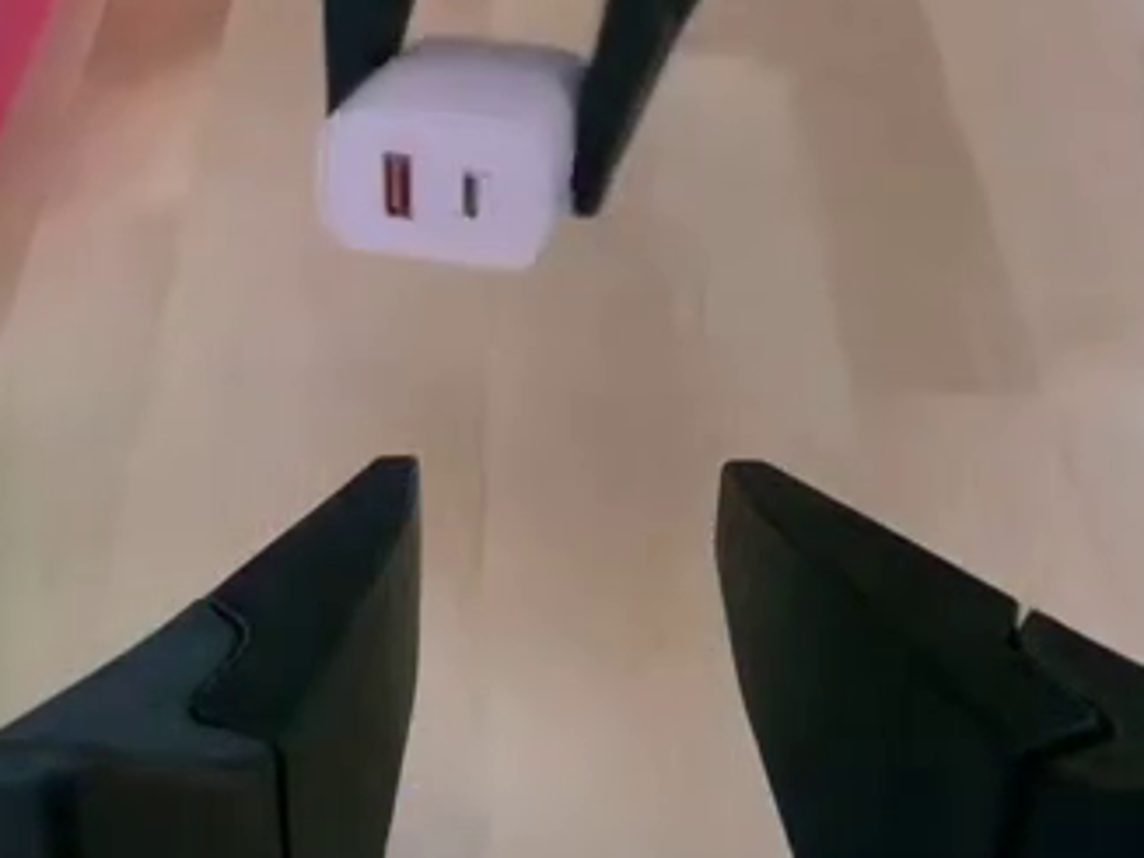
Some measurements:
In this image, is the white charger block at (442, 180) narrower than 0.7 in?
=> Nope.
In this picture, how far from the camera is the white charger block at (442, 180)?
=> About 7.8 in.
